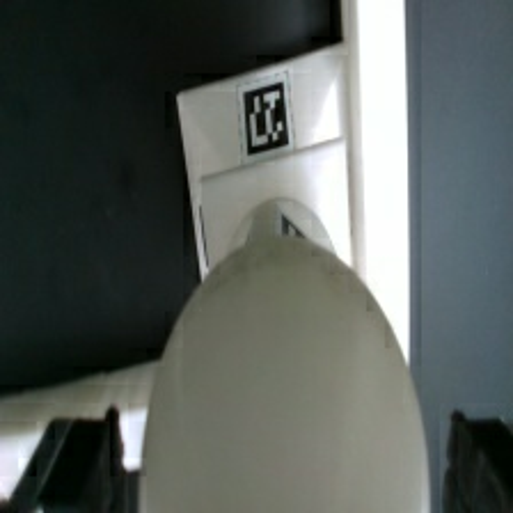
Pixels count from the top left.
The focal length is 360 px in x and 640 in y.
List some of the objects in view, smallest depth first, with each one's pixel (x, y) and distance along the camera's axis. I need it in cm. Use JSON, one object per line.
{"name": "white oval object", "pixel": [282, 385], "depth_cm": 6.9}
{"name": "white box", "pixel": [264, 133], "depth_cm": 17.4}

